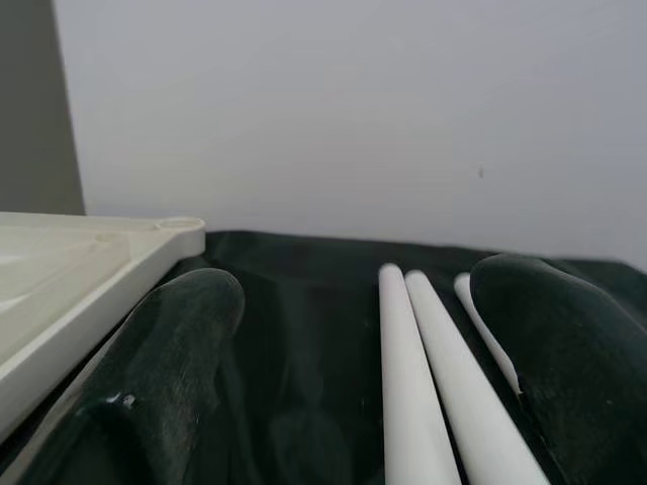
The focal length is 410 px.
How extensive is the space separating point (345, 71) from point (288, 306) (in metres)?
0.289

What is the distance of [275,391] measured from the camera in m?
0.252

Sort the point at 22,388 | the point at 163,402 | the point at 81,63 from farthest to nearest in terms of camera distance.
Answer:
the point at 81,63, the point at 22,388, the point at 163,402

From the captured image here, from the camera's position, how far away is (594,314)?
6.7 centimetres

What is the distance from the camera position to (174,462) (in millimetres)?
62

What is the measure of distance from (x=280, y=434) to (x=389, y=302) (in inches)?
5.02

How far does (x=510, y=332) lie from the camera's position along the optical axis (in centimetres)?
8.6

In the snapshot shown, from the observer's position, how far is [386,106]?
0.486 m

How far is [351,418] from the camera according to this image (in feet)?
0.764

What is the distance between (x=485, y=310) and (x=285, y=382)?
19.2 cm

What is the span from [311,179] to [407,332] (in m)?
0.286

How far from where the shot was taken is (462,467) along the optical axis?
183 millimetres

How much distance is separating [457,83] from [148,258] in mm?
387

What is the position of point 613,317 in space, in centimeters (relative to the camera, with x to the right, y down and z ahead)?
(4.7, 1.3, 6.6)

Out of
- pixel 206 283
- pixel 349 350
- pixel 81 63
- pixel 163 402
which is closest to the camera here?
pixel 163 402

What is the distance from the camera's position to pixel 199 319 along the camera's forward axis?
2.93 inches

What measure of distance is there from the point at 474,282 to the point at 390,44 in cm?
43.7

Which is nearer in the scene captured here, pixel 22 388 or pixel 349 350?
pixel 22 388

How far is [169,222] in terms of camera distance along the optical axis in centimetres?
43.4

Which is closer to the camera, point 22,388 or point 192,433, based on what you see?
point 192,433

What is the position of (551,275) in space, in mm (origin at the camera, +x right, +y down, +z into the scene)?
(45, 7, 80)

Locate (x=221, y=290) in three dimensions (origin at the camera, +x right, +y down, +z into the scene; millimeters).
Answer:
(-22, 11, 87)
